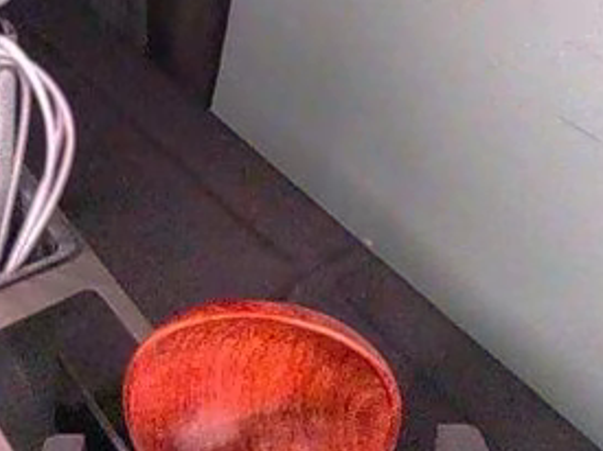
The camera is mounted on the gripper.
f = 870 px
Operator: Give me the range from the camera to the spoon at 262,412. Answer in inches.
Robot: ~8.1 in
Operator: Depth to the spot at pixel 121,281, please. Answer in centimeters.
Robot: ~48.5 cm
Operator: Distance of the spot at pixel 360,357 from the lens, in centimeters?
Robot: ~18.9 cm
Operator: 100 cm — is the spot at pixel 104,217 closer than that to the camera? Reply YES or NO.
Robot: YES
